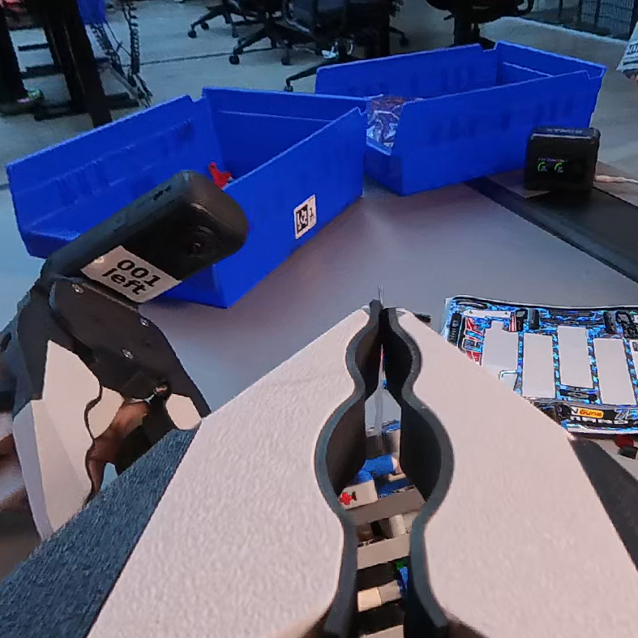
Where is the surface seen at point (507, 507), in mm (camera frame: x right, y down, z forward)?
(24, 24, 79)

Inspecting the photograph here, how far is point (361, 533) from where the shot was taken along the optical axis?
10.27 inches

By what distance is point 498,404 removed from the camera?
9.8cm

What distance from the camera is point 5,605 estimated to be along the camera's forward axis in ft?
0.237

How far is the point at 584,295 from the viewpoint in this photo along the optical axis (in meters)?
0.525

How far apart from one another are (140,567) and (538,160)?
710 mm

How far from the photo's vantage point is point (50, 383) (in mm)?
270

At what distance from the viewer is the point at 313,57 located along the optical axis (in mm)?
4723

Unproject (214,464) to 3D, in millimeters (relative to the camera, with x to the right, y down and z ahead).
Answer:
(-14, 21, 90)

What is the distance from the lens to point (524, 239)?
0.624 metres

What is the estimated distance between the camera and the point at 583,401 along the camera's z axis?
0.401m

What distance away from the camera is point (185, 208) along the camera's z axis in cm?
31.1

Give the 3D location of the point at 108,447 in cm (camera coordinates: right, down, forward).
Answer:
(-10.0, 6.4, 32.3)
